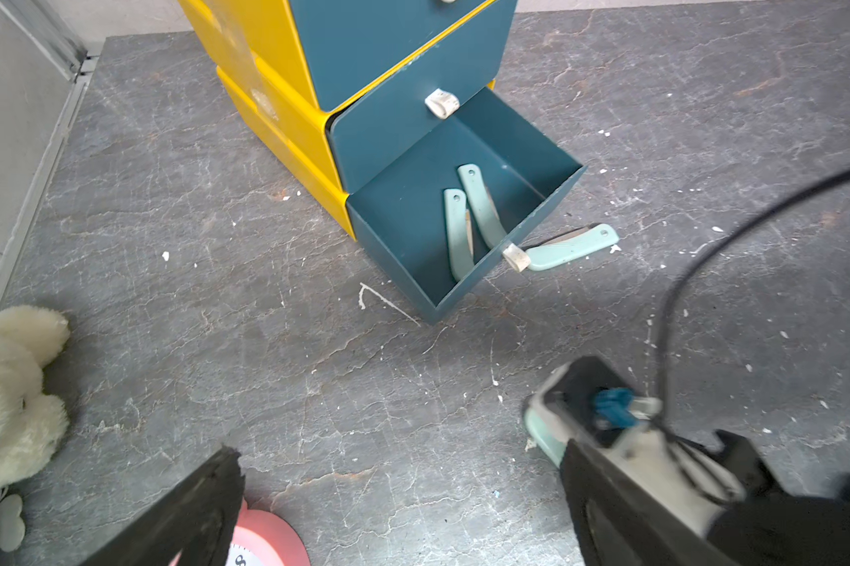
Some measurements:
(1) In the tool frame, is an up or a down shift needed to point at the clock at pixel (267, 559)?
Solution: Down.
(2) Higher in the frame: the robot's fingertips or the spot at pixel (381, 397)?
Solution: The spot at pixel (381, 397).
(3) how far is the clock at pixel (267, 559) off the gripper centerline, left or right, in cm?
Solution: Left by 8.8 centimeters.
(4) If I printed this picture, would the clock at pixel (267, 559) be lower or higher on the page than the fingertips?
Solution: Lower.
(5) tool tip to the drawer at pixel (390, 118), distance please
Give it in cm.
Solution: Around 21.4 centimeters.
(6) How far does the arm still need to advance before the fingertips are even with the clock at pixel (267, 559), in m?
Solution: Around 0.054 meters.
